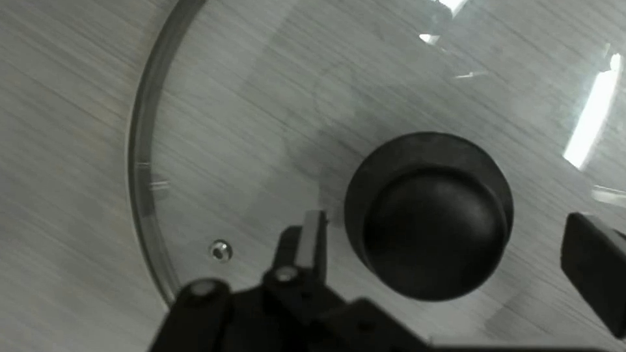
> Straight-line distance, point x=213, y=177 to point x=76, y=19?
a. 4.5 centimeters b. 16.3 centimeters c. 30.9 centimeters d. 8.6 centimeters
d.
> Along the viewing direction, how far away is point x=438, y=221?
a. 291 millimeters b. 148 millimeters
b.
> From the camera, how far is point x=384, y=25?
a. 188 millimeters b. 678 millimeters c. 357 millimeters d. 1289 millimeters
a.
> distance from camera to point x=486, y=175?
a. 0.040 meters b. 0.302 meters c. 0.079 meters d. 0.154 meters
d.
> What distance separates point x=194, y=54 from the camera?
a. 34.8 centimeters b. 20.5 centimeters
b.
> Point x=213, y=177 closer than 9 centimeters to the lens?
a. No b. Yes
a.
